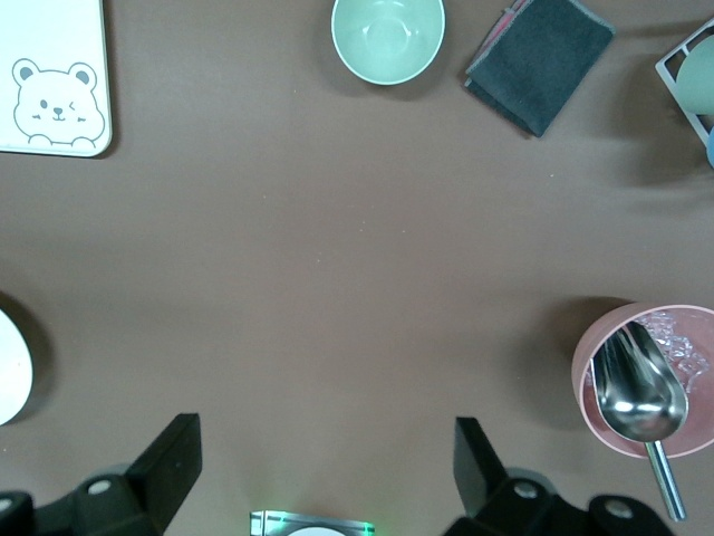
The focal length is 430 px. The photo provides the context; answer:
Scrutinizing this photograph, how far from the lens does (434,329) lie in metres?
0.587

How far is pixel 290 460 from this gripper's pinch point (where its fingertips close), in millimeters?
539

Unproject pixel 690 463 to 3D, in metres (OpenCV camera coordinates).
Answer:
(0.475, 0.279, 0.616)

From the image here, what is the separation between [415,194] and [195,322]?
0.346 m

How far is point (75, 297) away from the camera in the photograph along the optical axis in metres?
0.598

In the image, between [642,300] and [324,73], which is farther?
[642,300]

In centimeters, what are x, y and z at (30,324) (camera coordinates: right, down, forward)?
(-47.0, 7.8, 61.0)

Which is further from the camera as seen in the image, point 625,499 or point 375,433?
point 375,433

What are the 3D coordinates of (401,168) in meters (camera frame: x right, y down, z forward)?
(0.051, -0.127, 0.538)

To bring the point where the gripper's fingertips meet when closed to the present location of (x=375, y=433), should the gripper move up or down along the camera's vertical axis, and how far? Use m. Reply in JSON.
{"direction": "down", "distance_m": 0.179}

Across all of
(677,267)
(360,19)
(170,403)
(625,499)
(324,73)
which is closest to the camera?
(625,499)

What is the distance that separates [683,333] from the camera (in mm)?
547

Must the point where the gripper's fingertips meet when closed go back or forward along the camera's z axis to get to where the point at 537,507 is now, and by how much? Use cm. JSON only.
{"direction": "back", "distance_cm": 6.6}

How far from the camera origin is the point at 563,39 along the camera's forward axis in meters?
0.479

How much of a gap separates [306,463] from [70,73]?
61.0cm

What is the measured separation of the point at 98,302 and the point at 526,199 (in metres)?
0.591

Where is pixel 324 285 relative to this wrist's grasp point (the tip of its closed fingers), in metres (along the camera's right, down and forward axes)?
(-0.037, -0.039, 0.414)

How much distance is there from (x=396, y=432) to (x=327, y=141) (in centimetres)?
41.7

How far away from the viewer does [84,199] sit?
0.565 meters

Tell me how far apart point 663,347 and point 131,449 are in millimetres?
767

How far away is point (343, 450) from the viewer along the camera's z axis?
0.636 meters

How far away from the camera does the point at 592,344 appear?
494 millimetres

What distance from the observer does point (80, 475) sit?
667 mm

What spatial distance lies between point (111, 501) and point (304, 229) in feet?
1.554

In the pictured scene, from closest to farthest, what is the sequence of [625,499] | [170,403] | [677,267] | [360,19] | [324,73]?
[625,499] < [360,19] < [324,73] < [677,267] < [170,403]

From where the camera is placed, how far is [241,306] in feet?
1.937
